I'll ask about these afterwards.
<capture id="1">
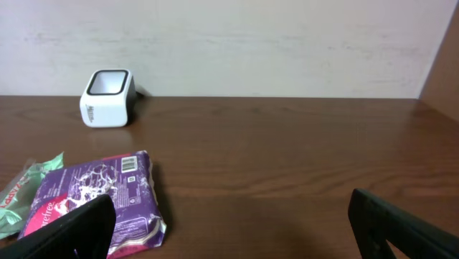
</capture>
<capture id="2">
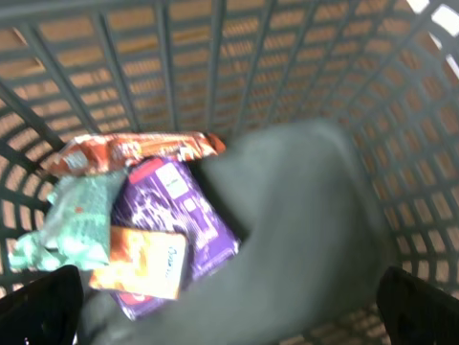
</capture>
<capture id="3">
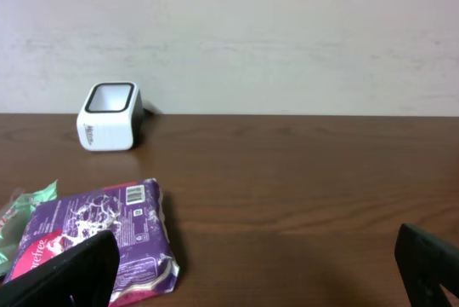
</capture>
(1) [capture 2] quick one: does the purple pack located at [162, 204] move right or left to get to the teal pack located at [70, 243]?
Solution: left
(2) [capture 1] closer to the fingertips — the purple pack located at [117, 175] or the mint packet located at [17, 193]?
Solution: purple pack
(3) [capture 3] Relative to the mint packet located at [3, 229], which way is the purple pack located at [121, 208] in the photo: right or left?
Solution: right
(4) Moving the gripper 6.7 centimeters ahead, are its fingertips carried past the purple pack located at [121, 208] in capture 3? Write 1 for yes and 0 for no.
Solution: 0
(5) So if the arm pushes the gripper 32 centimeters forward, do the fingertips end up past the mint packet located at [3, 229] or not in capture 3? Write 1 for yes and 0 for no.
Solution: 1
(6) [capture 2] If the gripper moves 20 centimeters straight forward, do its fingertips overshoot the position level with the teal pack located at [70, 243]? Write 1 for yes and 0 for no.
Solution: 1
